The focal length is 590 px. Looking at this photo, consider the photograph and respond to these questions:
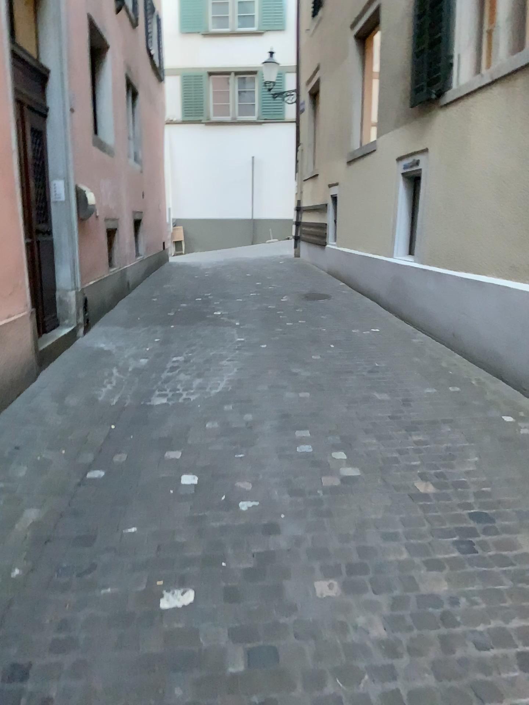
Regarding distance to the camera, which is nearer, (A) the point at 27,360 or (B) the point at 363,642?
(B) the point at 363,642

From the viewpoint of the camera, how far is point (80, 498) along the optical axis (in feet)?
9.36

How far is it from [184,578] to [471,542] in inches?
47.0

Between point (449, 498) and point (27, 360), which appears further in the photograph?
point (27, 360)

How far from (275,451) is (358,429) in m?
0.59

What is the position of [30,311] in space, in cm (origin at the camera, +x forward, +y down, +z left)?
(427, -24, 170)

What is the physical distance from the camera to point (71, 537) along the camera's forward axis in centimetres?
254

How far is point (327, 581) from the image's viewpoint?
223cm

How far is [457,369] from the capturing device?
16.2ft

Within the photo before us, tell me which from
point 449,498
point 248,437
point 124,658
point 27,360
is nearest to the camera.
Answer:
point 124,658

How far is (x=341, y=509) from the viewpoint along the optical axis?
2738 mm

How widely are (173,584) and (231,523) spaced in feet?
1.54

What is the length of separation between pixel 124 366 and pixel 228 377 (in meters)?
0.93

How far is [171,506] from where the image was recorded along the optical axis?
279 centimetres

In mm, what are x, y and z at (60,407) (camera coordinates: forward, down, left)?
(3965, 426, 1374)

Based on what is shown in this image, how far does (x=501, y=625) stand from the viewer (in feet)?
6.57

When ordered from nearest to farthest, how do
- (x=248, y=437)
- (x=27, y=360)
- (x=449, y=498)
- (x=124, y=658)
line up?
1. (x=124, y=658)
2. (x=449, y=498)
3. (x=248, y=437)
4. (x=27, y=360)

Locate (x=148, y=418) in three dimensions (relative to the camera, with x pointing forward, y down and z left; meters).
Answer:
(3.88, 0.49, 0.76)

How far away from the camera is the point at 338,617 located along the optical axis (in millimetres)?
2049

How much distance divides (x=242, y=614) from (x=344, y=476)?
1.14 m

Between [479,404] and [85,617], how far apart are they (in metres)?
2.98

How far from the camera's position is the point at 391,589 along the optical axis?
2.18 meters
